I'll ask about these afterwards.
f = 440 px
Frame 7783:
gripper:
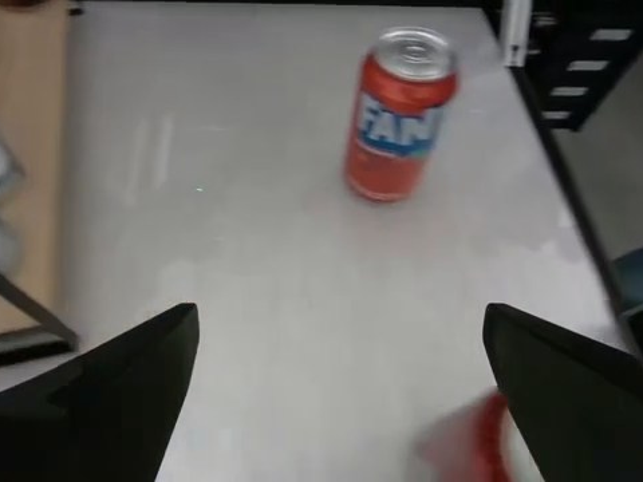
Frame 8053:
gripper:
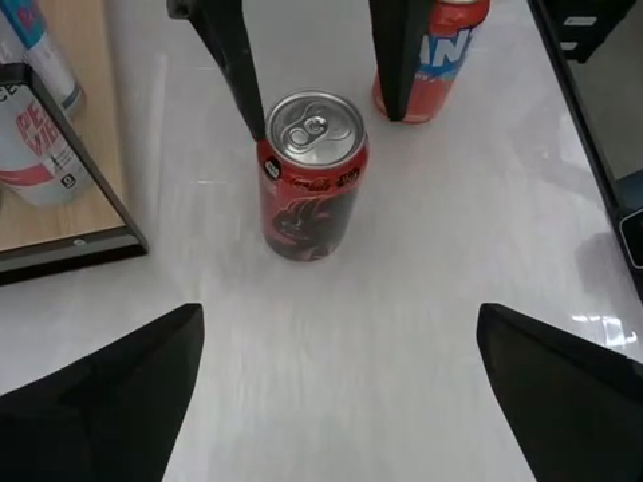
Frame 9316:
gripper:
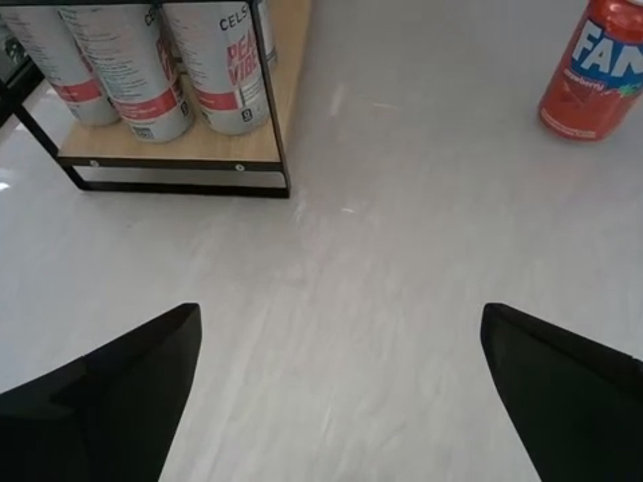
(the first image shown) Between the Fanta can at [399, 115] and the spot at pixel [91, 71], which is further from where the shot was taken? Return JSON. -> {"answer": "spot at pixel [91, 71]"}
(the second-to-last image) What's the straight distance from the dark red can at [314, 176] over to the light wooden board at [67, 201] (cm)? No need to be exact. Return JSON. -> {"answer_cm": 17}
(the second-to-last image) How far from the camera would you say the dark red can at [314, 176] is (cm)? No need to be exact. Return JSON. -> {"answer_cm": 23}
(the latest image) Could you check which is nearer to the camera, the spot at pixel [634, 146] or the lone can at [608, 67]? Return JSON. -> {"answer": "lone can at [608, 67]"}
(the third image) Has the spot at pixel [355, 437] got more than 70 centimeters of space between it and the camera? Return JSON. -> {"answer": false}
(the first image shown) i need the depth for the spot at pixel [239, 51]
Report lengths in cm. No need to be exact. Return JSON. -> {"answer_cm": 45}
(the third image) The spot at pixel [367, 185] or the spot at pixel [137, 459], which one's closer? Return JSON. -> {"answer": "spot at pixel [137, 459]"}
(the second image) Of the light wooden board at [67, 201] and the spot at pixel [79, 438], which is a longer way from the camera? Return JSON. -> {"answer": "light wooden board at [67, 201]"}
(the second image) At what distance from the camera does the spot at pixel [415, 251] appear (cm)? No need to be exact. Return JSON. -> {"answer_cm": 34}
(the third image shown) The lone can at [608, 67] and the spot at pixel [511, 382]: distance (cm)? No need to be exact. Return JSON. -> {"answer_cm": 32}
